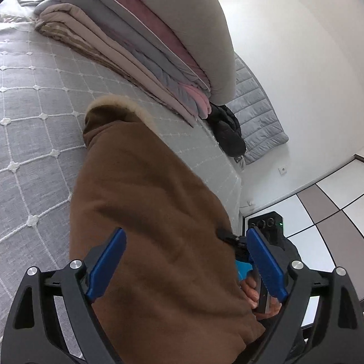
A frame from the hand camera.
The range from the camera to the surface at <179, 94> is 68.3 centimetres.
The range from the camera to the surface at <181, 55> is 52.9 centimetres.
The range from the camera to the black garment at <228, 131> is 124.7 centimetres.
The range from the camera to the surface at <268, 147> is 174.1 centimetres.
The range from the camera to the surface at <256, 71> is 157.8 centimetres.
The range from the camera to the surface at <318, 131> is 153.7 centimetres.
